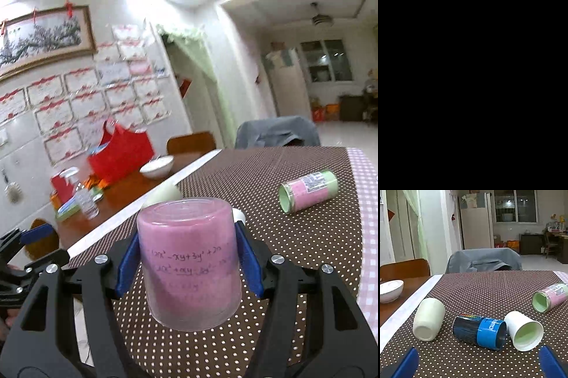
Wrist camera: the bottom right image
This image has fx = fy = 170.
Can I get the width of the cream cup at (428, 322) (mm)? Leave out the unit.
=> 72
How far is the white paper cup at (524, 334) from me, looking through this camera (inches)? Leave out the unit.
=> 13.6
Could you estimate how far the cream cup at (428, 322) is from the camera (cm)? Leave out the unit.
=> 37.2
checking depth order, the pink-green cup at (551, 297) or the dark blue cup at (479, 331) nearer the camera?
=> dark blue cup
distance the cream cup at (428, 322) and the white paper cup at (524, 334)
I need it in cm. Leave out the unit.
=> 21.8
